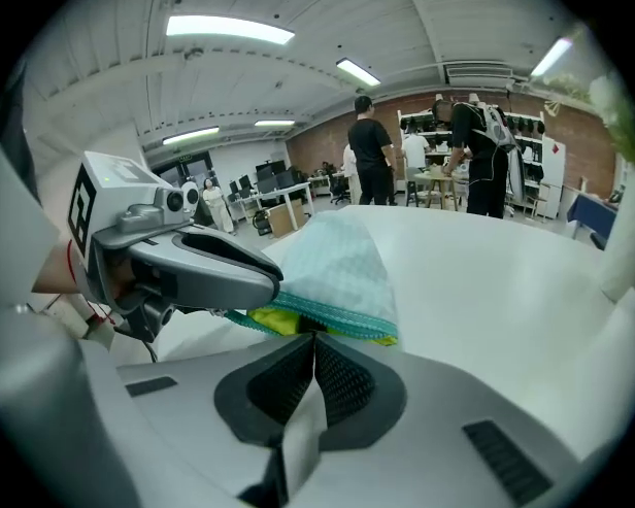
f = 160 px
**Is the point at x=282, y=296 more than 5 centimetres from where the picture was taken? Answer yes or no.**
yes

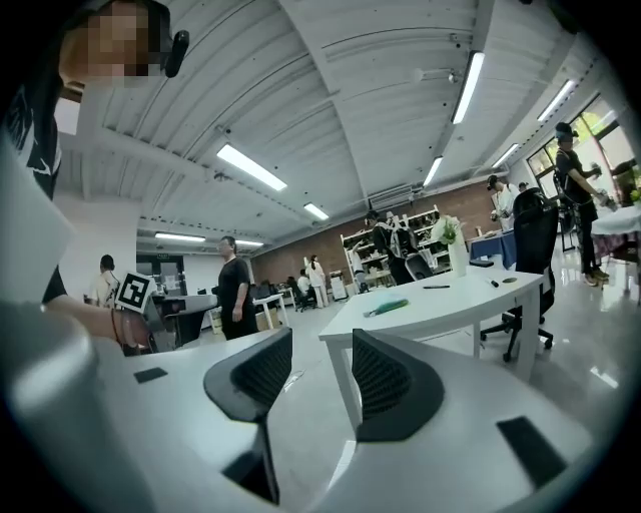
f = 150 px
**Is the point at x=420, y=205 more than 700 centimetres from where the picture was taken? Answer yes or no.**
no

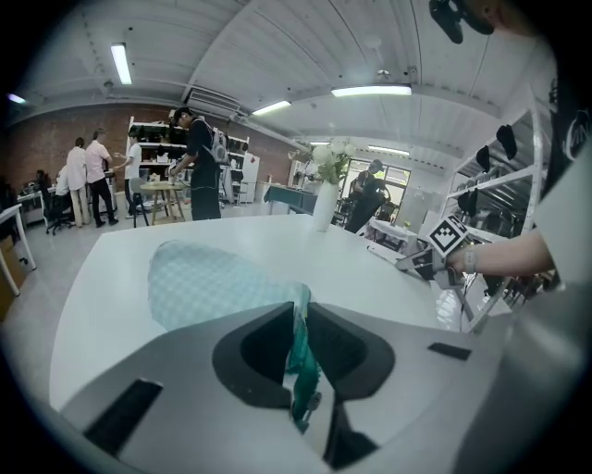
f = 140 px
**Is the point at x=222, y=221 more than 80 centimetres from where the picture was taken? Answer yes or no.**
no

